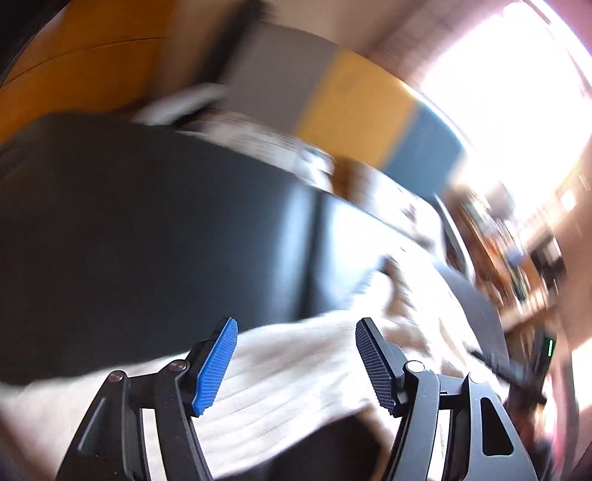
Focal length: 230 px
Which has more distance from the camera: the spot at (251, 370) or the spot at (292, 299)? The spot at (292, 299) is the farther one.
Of the two, the spot at (461, 215) and the spot at (154, 166), which is closest to the camera? The spot at (154, 166), I think.
Would the spot at (362, 120) be more than 130 centimeters from the camera in this shot? (yes/no) No
Tell me if the spot at (200, 164) is beyond 70 centimeters from the camera. (yes/no) No
Let me know the depth of the spot at (262, 222). Roughly is fine. It's about 36 centimeters away.
